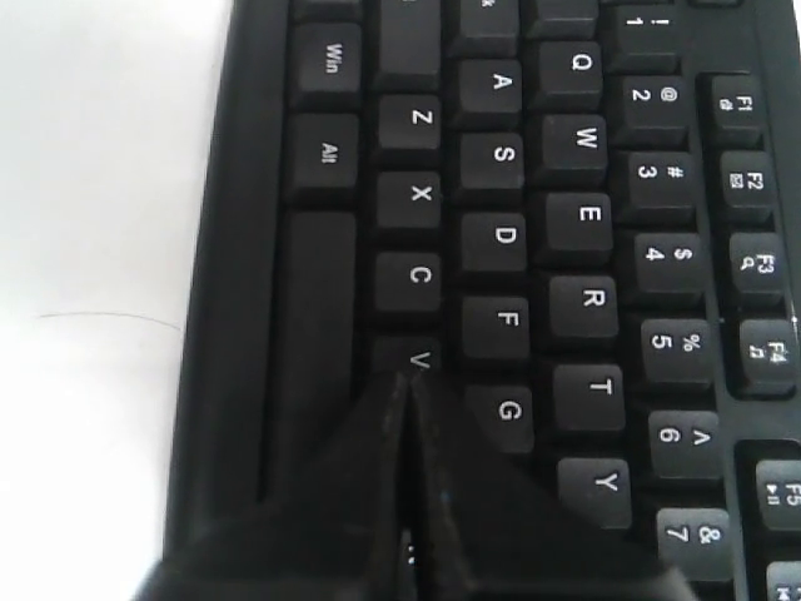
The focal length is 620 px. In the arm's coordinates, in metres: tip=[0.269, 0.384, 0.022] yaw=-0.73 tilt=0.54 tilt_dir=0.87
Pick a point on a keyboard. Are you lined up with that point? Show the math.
Keyboard: at (527, 199)
Going straight down, the gripper lands at: (406, 447)
Gap right in the image ≈ 0.027 m
Gap up in the image ≈ 0.054 m
Image right, in the arm's axes = (cos(yaw), sin(yaw)) = (cos(-0.73), sin(-0.73)) = (0.745, -0.667)
Image up, in the arm's axes = (-sin(yaw), cos(yaw)) = (0.667, 0.745)
Move = gap right × image right + gap up × image up = 0.027 × (0.745, -0.667) + 0.054 × (0.667, 0.745) = (0.056, 0.022) m
Goal = tip + move = (0.269, 0.384) + (0.056, 0.022) = (0.325, 0.406) m
Length of the move = √(0.056² + 0.022²) = 0.060 m
Lined up (within 0.02 m)? 0.060 ≥ 0.02, so no
